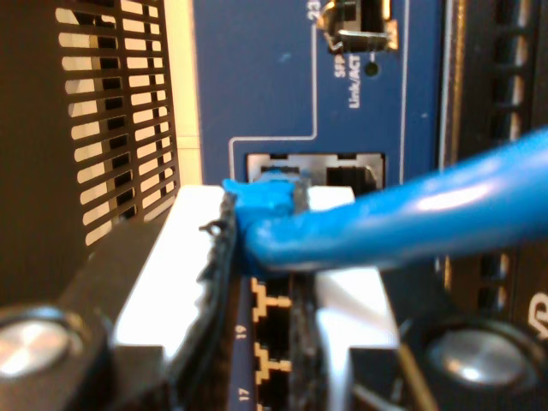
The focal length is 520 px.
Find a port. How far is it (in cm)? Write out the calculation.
Location: (356, 26)
Endpoints: (318, 27), (396, 23)
Size in the image = √((396 − 318)² + (27 − 23)²) = 78 px
True size ≈ 1.5 cm
Depth = focal length × true size ÷ size in the image = 520 × 1.5 ÷ 78 = 10.0 cm
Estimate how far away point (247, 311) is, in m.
0.12
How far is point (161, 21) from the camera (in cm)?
53.5
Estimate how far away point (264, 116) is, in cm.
10.8
